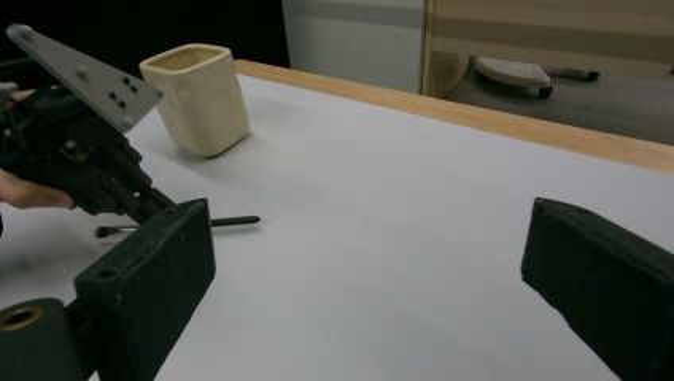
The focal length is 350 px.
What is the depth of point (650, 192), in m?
0.30
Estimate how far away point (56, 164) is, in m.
0.23
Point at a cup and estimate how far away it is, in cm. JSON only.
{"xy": [199, 99], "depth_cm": 36.1}
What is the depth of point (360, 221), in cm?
30.8
